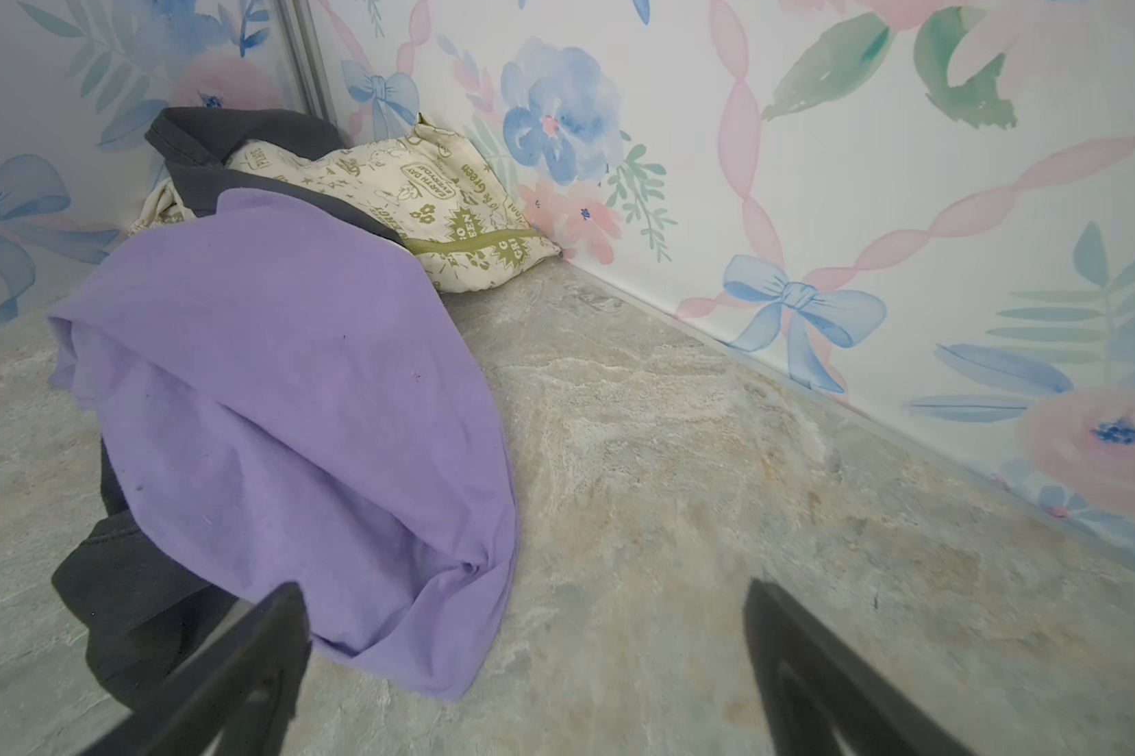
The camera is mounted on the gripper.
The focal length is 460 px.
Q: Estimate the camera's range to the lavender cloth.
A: About 29.0 centimeters.
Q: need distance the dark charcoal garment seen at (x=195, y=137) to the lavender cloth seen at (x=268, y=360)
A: About 32.5 centimeters.
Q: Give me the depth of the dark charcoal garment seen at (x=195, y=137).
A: About 46.9 centimeters.
